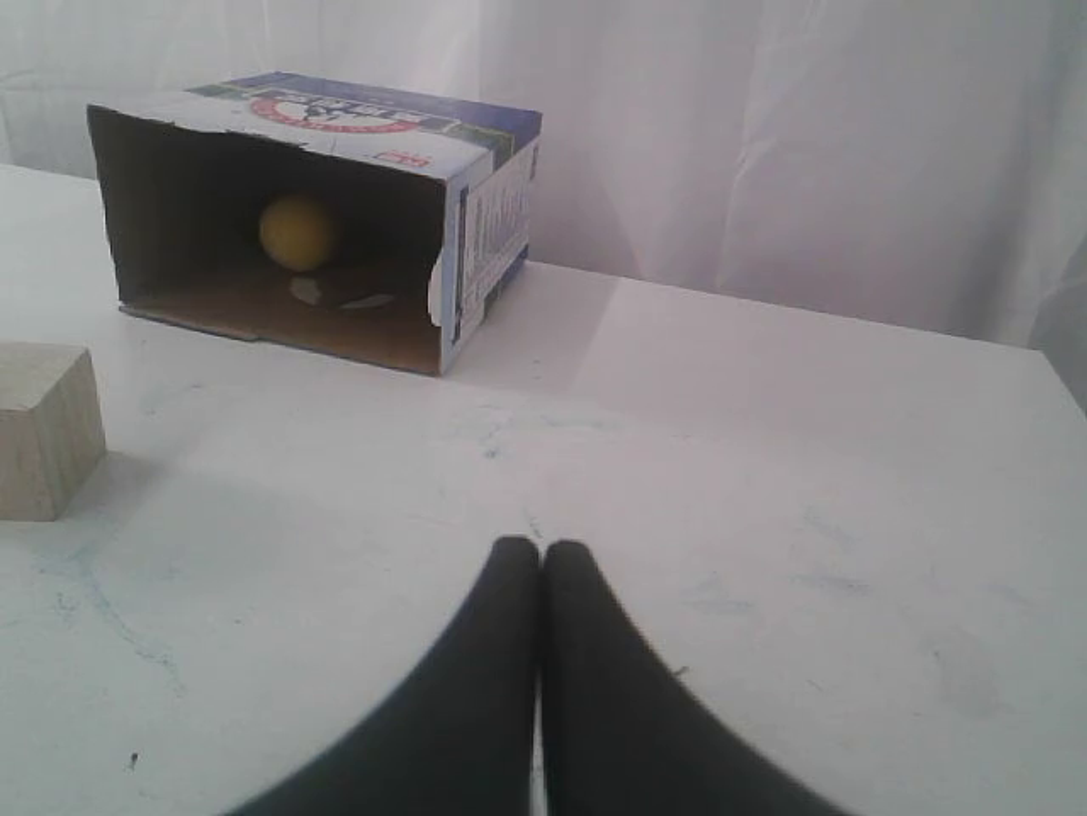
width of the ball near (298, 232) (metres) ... 0.06
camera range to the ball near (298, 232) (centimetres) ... 68
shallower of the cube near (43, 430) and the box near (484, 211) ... cube
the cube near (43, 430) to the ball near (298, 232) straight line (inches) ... 13
